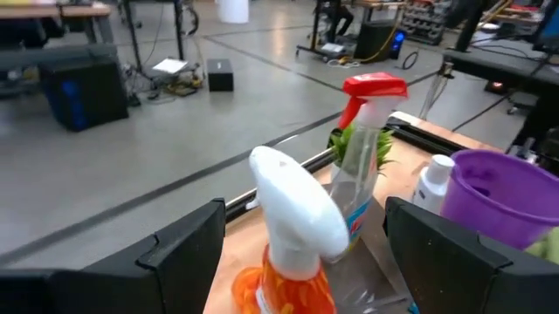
- What distance is point (183, 189) from the camera at?
[1] 5.42 metres
[2] 2.55 metres
[3] 1.75 metres
[4] 3.72 metres
- [3]
- In terms of distance to the camera, which is greater: point (148, 119) or point (533, 46)?
[1] point (148, 119)
[2] point (533, 46)
- [1]
- What is the depth value of point (479, 173)?
[1] 0.49 metres
[2] 0.74 metres
- [1]
